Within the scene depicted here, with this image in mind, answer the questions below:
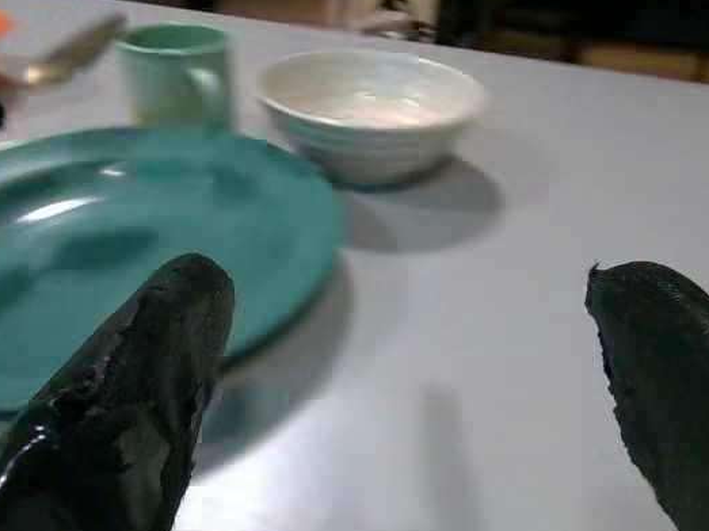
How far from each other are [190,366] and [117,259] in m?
0.23

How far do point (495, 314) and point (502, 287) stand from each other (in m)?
0.02

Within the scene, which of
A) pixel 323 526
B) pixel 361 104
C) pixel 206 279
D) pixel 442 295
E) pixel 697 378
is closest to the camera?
pixel 697 378

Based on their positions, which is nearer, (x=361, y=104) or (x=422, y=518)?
(x=422, y=518)

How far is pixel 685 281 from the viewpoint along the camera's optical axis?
0.08 meters

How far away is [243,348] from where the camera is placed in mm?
228

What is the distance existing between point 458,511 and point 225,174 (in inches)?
9.14

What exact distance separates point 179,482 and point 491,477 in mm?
147

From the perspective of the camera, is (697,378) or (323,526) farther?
(323,526)

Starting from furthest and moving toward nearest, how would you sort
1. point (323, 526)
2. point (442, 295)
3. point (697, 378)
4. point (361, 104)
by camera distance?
point (361, 104) → point (442, 295) → point (323, 526) → point (697, 378)

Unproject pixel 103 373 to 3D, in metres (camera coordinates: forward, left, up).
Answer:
(0.066, 0.029, -0.012)

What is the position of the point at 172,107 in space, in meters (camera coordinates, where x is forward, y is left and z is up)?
(0.378, 0.125, 0.108)

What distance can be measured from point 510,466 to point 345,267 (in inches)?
5.15

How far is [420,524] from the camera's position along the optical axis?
18.4cm

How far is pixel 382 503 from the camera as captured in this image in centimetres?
19.0

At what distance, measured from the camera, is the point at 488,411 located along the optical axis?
220 mm

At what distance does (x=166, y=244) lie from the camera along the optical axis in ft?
0.98

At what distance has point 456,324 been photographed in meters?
0.26

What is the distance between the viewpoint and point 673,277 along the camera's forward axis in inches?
3.29

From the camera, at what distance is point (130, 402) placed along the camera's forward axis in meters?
0.07

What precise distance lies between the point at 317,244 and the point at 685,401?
0.722ft

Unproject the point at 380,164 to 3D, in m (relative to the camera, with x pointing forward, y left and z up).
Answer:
(0.351, -0.016, 0.065)

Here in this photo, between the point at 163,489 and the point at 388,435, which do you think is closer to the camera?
the point at 163,489
